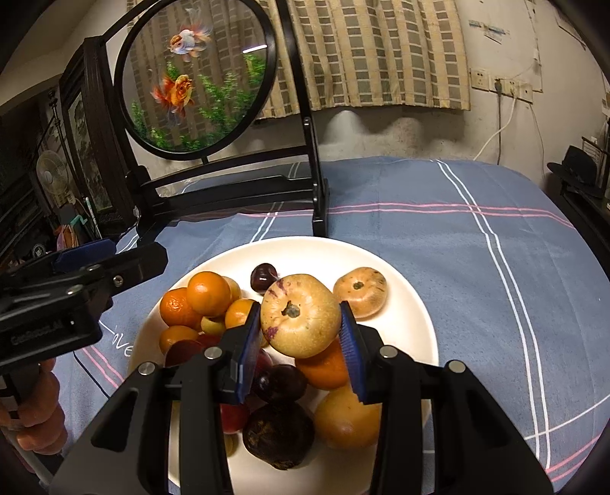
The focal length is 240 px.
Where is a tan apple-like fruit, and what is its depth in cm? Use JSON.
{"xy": [299, 312], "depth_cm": 10.4}
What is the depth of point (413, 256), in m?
0.231
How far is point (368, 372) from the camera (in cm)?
7.0
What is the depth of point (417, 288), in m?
0.200
